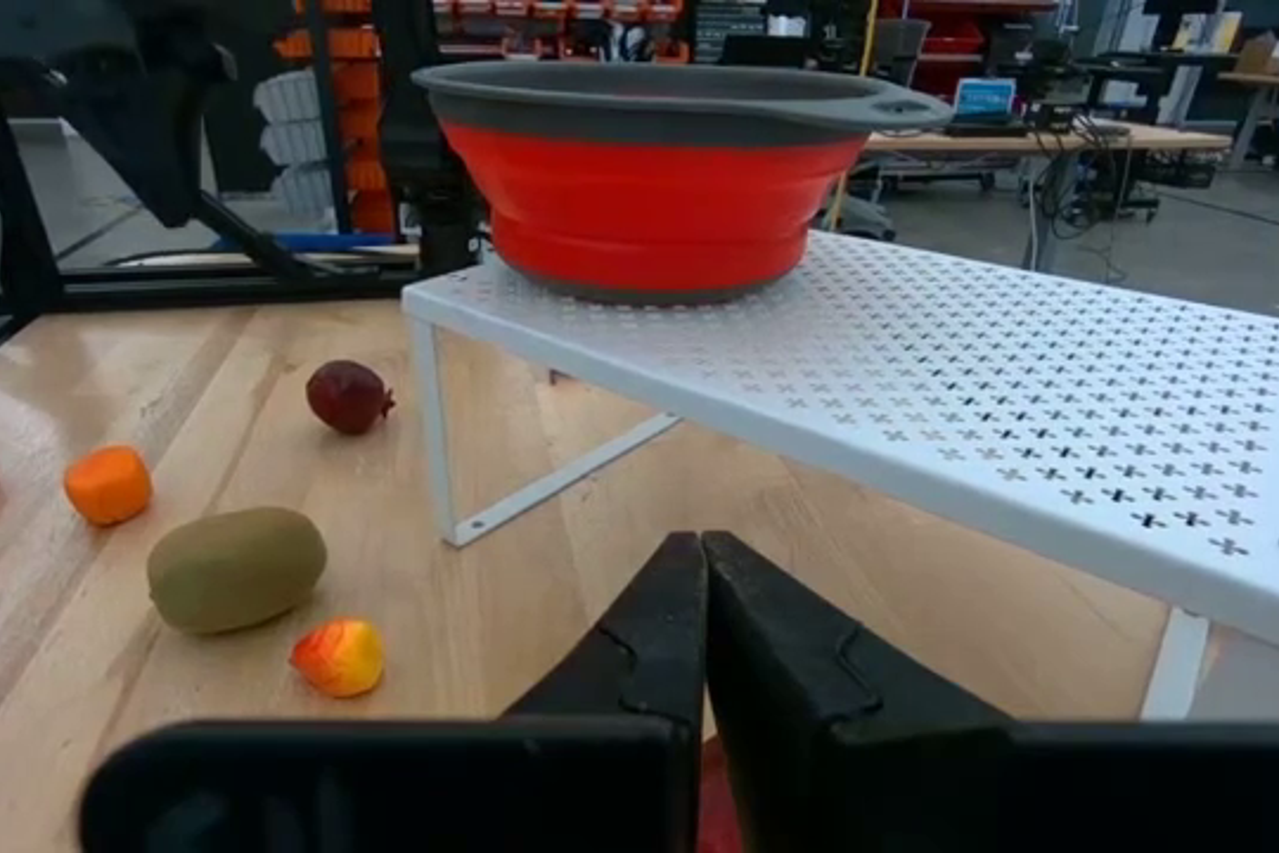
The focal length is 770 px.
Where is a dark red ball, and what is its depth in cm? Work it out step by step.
Pixel: (346, 389)
Opposite edges: (319, 367), (373, 420)
Span in pixels = sqrt((373 - 319)**2 + (420 - 367)**2) = 76 px
Physical span ~ 4.8 cm
Distance = focal length * physical span / span in pixels = 770 * 4.8 / 76 = 48.6 cm
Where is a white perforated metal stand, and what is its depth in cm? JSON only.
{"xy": [1109, 422], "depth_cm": 22.5}
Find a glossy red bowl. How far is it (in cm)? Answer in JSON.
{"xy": [652, 167], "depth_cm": 24.7}
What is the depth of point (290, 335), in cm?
64.1
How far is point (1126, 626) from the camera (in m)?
0.346
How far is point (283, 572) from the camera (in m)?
0.330
